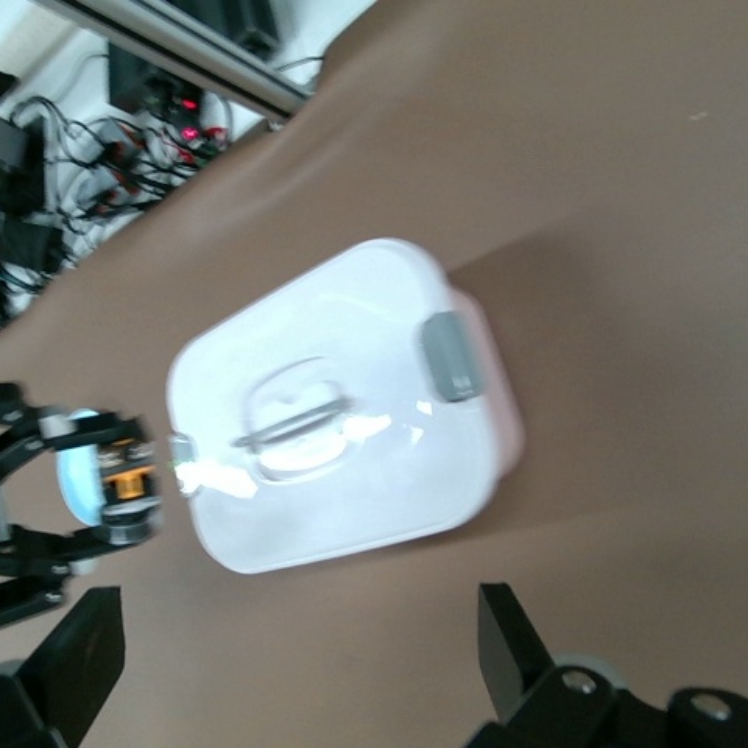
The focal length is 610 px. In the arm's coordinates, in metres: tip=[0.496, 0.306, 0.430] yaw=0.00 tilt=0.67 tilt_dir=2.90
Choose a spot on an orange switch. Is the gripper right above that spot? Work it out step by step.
Orange switch: at (127, 474)
Going straight down, the gripper lands at: (638, 455)
Error right in the image ≈ -0.189 m
Error up in the image ≈ 0.012 m, after correcting for the viewing angle (in raw pixels, the point is below the landing spot)
Image right, in the arm's axes = (cos(yaw), sin(yaw)) = (cos(0.00), sin(0.00)) = (1.000, 0.000)
Image up, in the arm's axes = (-sin(yaw), cos(yaw)) = (0.000, 1.000)
Move = error right × image right + error up × image up = -0.189 × (1.000, 0.000) + 0.012 × (0.000, 1.000) = (-0.189, 0.012) m
Goal = tip + move = (0.496, 0.306) + (-0.189, 0.012) = (0.307, 0.318) m
Distance to move = √((-0.189)² + 0.012²) = 0.189 m
Lined up (within 0.02 m)? 0.189 ≥ 0.02, so no
